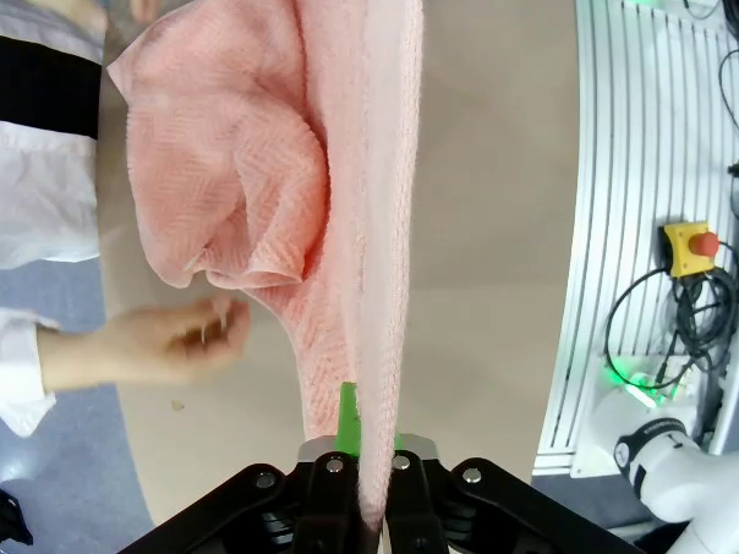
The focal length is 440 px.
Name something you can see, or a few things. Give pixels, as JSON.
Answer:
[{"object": "towel", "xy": [372, 234]}]

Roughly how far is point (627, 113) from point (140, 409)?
2.795 ft

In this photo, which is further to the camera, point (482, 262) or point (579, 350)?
point (579, 350)

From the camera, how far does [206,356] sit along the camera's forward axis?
36.5cm

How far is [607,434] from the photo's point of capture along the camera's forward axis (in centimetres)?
61.9

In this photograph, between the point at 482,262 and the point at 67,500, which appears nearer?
the point at 482,262

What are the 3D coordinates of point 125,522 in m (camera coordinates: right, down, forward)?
(-1.197, 1.192, 1.705)

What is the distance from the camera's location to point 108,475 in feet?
5.38

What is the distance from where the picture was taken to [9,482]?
173.8 cm

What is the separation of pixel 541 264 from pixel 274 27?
41.1cm

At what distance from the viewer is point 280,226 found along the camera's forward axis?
1.304 ft

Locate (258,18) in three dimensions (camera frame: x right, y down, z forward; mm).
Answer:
(-128, -299, 444)

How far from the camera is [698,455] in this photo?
440mm

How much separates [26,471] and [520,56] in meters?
2.70

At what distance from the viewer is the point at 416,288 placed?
50.8cm

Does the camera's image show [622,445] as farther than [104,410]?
No

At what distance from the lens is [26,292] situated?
57.93 inches

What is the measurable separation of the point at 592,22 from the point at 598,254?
14.50 inches
